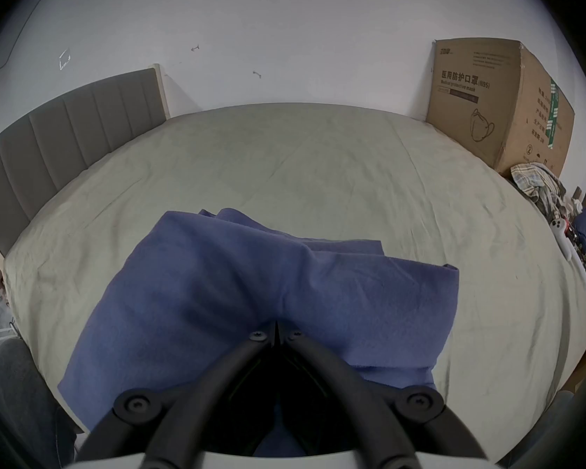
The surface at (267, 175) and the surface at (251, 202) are seven centimetres apart.
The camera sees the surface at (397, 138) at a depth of forty-four centimetres.
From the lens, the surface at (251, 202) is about twenty-two centimetres away.
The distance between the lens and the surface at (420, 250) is seventeen centimetres.
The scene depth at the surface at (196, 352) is nine centimetres.
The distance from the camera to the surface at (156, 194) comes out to twenty-five centimetres.
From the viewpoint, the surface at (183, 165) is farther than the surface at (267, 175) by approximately four centimetres.
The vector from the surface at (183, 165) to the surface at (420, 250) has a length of thirty-eight centimetres.
